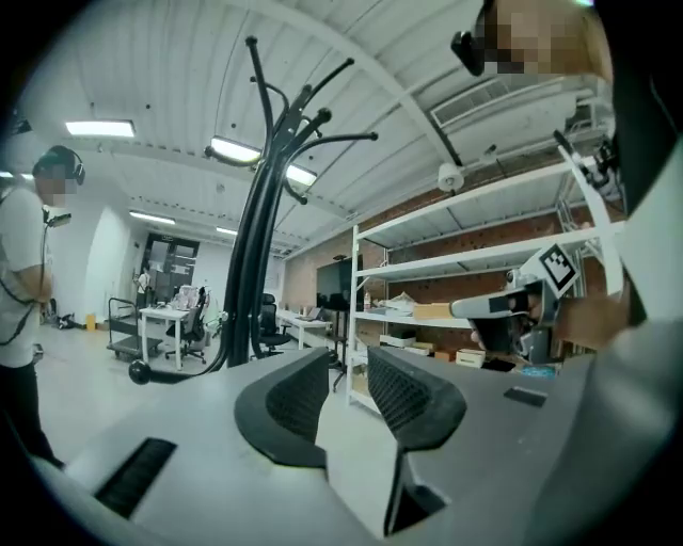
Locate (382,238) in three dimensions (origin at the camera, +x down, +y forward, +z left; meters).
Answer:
(-0.377, 1.823, -0.445)

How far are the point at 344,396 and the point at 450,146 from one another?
309.7 cm

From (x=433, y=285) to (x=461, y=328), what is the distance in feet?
1.792

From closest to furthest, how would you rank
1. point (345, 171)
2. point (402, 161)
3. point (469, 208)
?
point (469, 208) → point (402, 161) → point (345, 171)

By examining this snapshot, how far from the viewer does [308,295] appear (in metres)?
3.891

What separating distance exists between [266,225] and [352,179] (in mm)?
2456

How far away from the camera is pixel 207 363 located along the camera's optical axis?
6.249ft

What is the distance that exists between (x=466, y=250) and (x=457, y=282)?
13.51 inches

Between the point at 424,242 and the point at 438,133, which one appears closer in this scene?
the point at 438,133

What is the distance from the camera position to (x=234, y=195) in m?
2.567

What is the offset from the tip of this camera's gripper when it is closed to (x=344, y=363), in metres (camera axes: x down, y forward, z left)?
(1.357, 2.136, 0.011)

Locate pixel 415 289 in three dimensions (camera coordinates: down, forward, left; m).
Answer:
(0.225, 1.810, -0.846)

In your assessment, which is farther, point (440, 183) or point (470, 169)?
point (470, 169)

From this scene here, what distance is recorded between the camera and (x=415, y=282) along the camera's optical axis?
5.984 feet

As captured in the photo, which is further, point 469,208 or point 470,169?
point 470,169

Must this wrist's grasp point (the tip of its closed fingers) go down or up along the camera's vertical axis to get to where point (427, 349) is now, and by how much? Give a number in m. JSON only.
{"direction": "down", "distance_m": 0.684}

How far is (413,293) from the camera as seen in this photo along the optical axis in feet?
5.971

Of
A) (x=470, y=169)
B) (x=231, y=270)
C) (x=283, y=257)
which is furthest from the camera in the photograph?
(x=283, y=257)

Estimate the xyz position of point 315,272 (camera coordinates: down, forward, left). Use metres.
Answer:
(0.045, 3.840, 0.700)

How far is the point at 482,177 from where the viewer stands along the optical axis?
128.8cm

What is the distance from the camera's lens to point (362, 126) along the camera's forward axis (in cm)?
137.8

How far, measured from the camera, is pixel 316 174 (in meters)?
1.696

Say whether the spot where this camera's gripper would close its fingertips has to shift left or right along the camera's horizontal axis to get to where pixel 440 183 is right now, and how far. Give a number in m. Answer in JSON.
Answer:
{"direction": "right", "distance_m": 0.802}

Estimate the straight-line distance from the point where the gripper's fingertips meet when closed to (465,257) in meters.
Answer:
1.133

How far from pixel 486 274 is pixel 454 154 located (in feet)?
4.533

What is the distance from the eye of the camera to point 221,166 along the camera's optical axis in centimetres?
170.1

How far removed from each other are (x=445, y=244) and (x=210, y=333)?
474.3 centimetres
